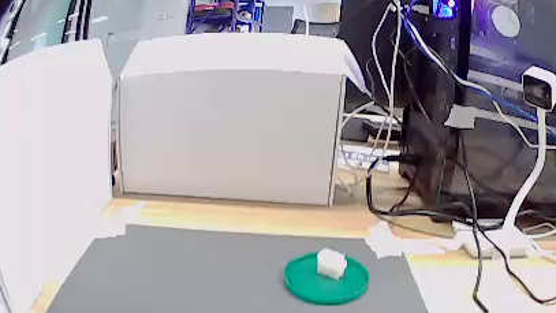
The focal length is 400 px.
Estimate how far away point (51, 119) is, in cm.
29.5
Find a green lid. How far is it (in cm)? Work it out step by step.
Pixel: (316, 289)
Edges: (286, 278), (368, 278)
Size in the image = 368 - 286 = 82 px
True size: about 8.3 cm
Distance = focal length * true size / size in the image = 400 * 8.3 / 82 = 40.5 cm
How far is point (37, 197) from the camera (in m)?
0.283
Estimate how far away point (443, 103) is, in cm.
49.8
